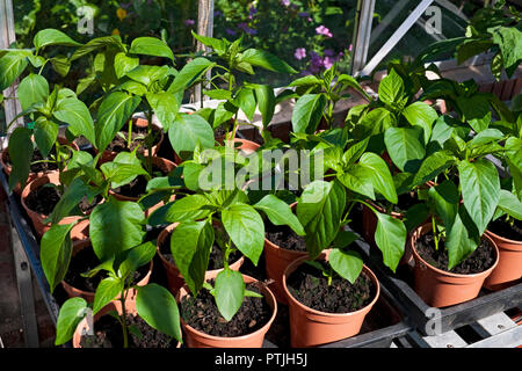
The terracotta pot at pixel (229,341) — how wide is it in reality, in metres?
0.101 m

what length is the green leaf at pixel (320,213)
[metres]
0.081 m

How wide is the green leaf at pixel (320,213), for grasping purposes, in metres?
0.048 m

